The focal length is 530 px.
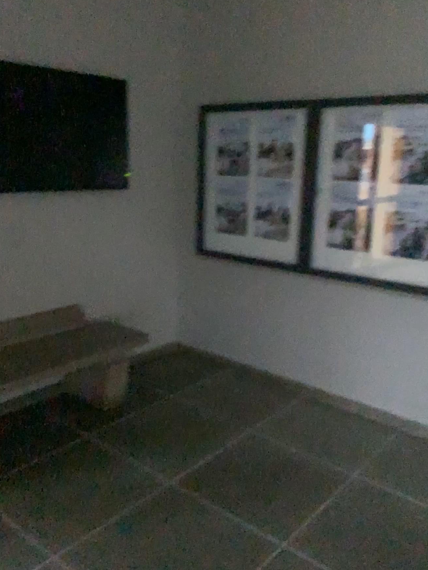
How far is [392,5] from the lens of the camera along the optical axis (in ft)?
9.71

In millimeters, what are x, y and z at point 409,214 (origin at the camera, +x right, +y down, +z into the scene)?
(1147, -414, 3096)

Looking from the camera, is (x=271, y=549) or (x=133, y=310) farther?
(x=133, y=310)

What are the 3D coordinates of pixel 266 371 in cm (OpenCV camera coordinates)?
(40, 66, 403)

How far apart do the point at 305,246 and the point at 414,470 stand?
1.53 meters

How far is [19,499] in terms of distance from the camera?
8.42ft

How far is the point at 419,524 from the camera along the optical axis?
97.4 inches

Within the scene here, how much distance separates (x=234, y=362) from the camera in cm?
421

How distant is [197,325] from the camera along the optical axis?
4423mm

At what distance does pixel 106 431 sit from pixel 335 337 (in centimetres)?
160

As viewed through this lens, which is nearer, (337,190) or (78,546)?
(78,546)

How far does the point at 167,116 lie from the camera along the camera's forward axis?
403cm

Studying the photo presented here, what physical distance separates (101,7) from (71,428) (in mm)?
2661

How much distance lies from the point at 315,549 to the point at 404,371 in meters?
1.38

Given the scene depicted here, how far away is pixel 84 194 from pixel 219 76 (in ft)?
4.35

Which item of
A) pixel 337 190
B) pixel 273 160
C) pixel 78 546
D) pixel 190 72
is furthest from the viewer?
pixel 190 72

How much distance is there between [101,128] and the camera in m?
3.48

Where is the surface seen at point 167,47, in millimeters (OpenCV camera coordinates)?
(-344, -1773, 3905)

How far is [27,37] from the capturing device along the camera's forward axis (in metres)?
3.05

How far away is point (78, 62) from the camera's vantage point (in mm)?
3328

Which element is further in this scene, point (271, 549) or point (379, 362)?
point (379, 362)

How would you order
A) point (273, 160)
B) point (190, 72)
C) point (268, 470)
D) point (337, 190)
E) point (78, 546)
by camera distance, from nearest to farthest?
1. point (78, 546)
2. point (268, 470)
3. point (337, 190)
4. point (273, 160)
5. point (190, 72)

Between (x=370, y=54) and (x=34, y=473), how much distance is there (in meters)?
2.99
